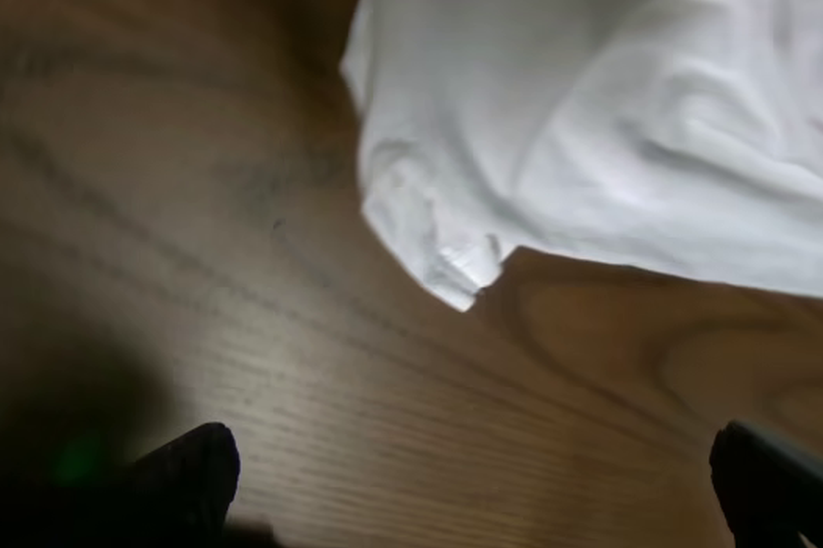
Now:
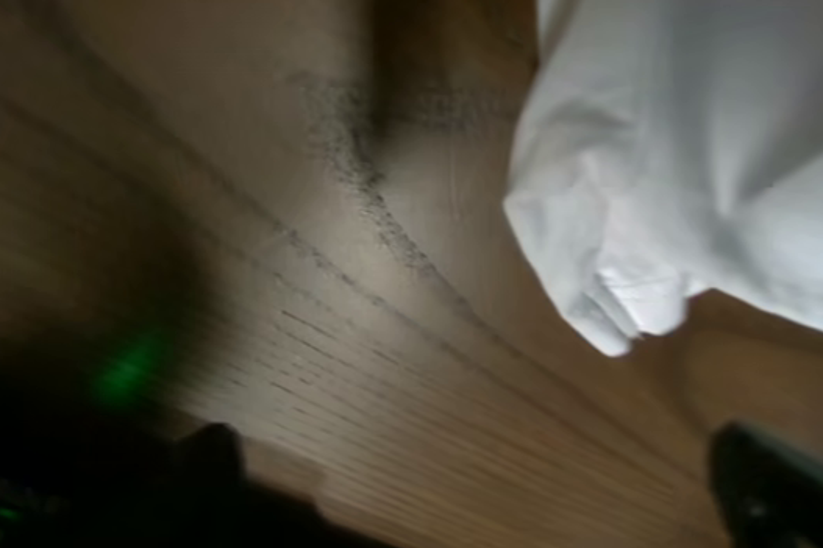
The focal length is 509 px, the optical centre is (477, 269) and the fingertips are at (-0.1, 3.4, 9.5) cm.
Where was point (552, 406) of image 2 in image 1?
[442, 371]
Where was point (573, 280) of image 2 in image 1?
[422, 257]
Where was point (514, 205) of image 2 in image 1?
[369, 208]
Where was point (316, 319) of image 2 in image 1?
[250, 343]
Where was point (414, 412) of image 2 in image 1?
[341, 407]
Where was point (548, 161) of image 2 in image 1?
[379, 174]
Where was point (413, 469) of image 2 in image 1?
[350, 465]
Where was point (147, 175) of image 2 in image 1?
[109, 254]
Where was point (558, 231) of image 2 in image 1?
[403, 224]
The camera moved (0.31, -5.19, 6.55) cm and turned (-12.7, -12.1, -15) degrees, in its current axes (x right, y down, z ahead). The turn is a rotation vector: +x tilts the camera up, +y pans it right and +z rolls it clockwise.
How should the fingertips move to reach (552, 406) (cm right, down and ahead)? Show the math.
Same point in image 1: (442, 371)
Lens distortion: small
Without the rotation = (442, 371) rotated by (12.7, 12.1, 15) degrees = (539, 260)
Parallax in y = 260 − 406 = -146 px
Pixels from centre = 260 − 269 = -9 px
Depth = (focal length × move down − pixels from centre × move ahead) ÷ parallax = (509 × (-5.19) − (-9) × 6.55) ÷ (-146) = (-2641.71 − (-58.95)) ÷ (-146) = -2582.76 ÷ (-146) = 17.7 cm
Right of the camera = (x − centre x) × depth ÷ focal length = (552 − 477) × 17.7 ÷ 509 = 2.6 cm
Down from the camera = (y − centre y) × depth ÷ focal length = (406 − 269) × 17.7 ÷ 509 = 4.8 cm
Offset = (right, down, depth) − fingertips = (2.6, 4.8, 17.7) − (-0.1, 3.4, 9.5) = (2.7, 1.4, 8.2) cm
Between the fingers? no
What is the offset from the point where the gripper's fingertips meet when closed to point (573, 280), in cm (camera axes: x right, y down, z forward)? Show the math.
Same point in image 1: (422, 257)
Lens distortion: small
Without the rotation = (422, 257) rotated by (12.7, 12.1, 15) degrees = (549, 142)
Parallax in y = 142 − 280 = -138 px
Pixels from centre = 142 − 269 = -127 px
Depth = (focal length × move down − pixels from centre × move ahead) ÷ parallax = (509 × (-5.19) − (-127) × 6.55) ÷ (-138) = (-2641.71 − (-831.85)) ÷ (-138) = -1809.86 ÷ (-138) = 13.1 cm
Right of the camera = (x − centre x) × depth ÷ focal length = (573 − 477) × 13.1 ÷ 509 = 2.5 cm
Down from the camera = (y − centre y) × depth ÷ focal length = (280 − 269) × 13.1 ÷ 509 = 0.3 cm
Offset = (right, down, depth) − fingertips = (2.5, 0.3, 13.1) − (-0.1, 3.4, 9.5) = (2.6, -3.1, 3.6) cm
Between the fingers? no
